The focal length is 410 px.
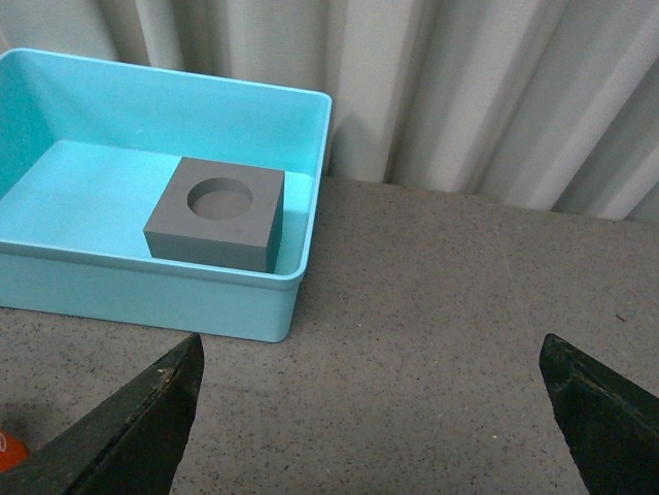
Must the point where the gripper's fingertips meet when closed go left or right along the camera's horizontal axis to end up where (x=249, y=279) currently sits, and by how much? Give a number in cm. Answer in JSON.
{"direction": "left", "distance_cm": 5.8}

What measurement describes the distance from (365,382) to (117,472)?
0.884ft

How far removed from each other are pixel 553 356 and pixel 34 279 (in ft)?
1.043

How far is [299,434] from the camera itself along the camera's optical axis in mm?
289

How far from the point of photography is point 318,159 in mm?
337

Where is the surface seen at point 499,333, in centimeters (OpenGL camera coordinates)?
(15.2, -7.3, -36.7)

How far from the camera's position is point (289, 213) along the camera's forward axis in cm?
43.5

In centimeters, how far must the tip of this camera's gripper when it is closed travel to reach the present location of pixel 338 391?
22.9

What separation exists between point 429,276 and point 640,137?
29.6 centimetres

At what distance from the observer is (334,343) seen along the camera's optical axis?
340mm

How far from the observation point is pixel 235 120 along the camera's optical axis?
43.7 cm

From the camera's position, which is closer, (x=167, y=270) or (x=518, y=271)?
(x=167, y=270)

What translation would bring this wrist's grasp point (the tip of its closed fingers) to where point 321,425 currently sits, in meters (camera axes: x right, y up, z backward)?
(-0.014, -0.102, -0.195)

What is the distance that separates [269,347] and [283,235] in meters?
0.124

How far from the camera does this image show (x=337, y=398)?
309 millimetres

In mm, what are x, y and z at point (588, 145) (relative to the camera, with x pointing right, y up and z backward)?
(283, 117, -445)

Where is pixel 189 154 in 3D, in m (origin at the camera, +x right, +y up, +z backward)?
(-0.162, 0.113, -0.470)

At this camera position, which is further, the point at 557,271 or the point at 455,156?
the point at 455,156

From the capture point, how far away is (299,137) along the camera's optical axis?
0.447 m

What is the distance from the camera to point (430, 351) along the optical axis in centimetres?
34.6

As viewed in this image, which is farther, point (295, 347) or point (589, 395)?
point (295, 347)

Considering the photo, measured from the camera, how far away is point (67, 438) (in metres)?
0.065

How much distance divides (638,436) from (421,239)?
0.368 metres

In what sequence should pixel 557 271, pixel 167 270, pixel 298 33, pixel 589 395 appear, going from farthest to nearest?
pixel 557 271 > pixel 298 33 > pixel 167 270 > pixel 589 395

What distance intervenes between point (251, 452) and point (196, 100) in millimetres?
339

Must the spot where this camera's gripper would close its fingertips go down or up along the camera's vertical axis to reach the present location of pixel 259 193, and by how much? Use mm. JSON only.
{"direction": "up", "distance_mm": 70}

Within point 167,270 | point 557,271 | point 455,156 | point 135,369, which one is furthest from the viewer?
point 455,156
